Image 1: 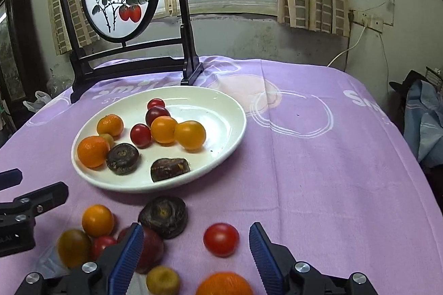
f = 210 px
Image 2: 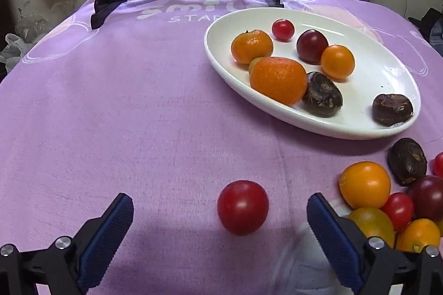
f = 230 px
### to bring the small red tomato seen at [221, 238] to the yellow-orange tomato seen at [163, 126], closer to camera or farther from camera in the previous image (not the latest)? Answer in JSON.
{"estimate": "farther"}

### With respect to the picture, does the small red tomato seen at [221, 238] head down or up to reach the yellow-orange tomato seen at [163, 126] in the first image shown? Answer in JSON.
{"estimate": "up"}

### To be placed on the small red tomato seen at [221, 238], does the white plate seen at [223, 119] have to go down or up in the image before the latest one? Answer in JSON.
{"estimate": "down"}

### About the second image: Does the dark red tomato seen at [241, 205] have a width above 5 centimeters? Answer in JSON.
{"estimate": false}

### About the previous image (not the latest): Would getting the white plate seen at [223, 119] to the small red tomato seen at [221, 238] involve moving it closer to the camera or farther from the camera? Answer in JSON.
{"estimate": "closer"}

